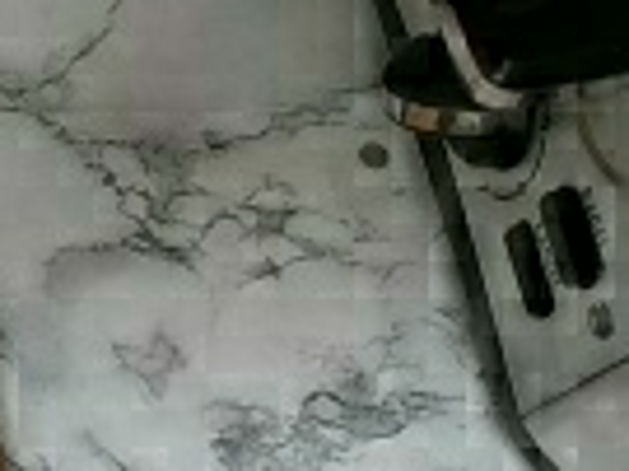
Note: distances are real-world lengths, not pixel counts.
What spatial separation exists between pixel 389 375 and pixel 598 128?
8.1 cm

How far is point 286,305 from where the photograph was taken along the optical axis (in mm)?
278

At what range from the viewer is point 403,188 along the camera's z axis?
11.54 inches

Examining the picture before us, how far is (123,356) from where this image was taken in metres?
0.27

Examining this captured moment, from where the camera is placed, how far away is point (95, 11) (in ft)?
0.95

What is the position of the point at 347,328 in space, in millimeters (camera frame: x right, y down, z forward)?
(6, 18, 279)

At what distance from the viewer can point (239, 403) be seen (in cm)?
26.9

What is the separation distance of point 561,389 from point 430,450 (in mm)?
45

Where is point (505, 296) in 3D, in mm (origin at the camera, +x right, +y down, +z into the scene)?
(33, 10, 248)

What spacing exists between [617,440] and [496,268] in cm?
3.7

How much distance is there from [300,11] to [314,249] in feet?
0.17

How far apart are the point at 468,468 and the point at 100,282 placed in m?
0.08

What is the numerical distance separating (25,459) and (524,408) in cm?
8.8

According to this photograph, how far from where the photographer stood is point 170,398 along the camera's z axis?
10.44 inches

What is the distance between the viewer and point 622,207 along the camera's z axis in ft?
0.70

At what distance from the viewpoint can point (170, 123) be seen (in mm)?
284

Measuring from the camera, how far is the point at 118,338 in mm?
267

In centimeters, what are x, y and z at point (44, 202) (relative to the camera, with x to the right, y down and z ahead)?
(-5.2, -0.6, 27.2)
